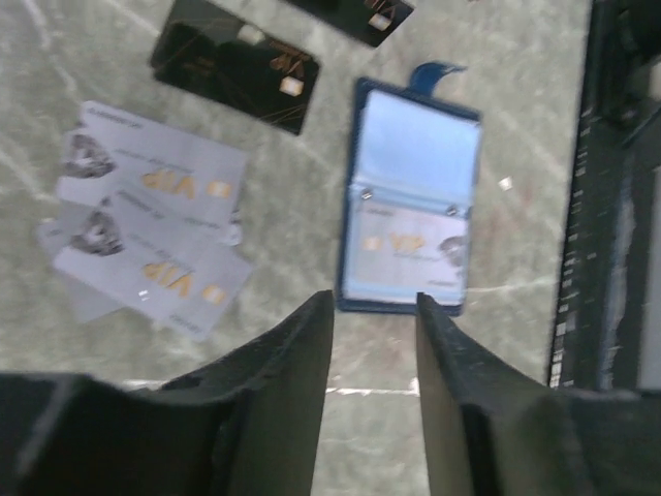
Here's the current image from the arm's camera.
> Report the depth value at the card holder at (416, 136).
31.4 centimeters
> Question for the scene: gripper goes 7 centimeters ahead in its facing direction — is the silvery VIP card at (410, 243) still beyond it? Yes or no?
yes
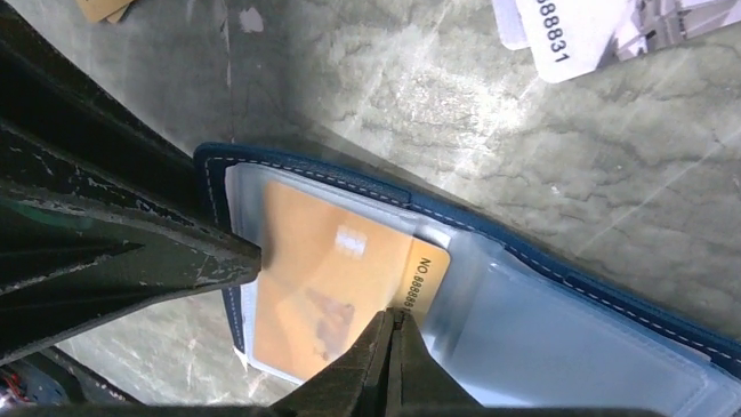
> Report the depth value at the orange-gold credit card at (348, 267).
14.5 centimeters
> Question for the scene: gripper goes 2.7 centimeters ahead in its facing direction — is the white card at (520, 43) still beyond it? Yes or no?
no
